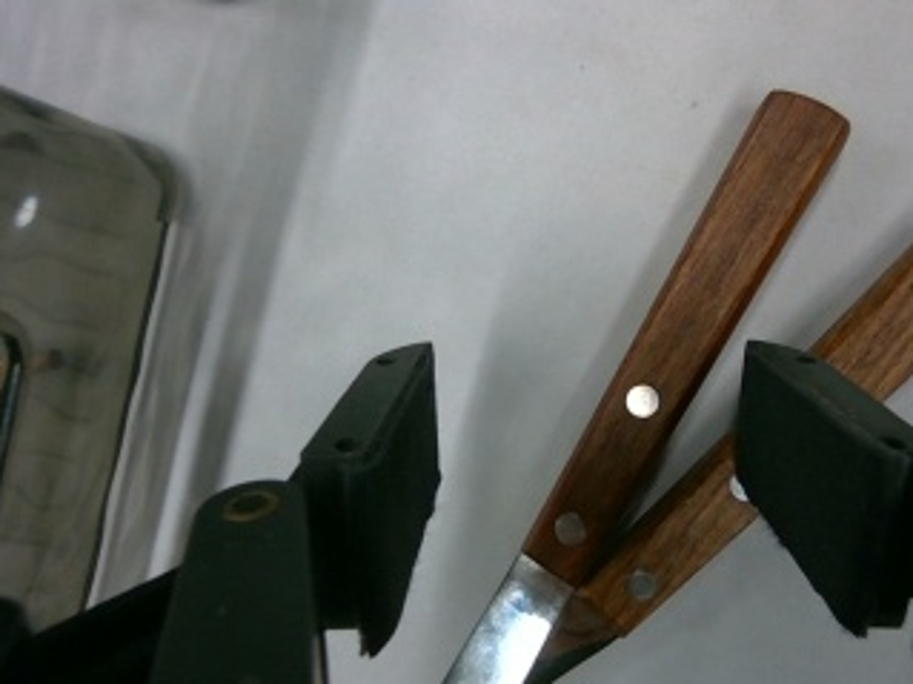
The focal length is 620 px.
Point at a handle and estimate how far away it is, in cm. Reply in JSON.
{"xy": [794, 138], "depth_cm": 10.8}
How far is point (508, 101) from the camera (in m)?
0.12
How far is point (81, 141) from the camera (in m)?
0.10
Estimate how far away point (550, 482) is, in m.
0.13
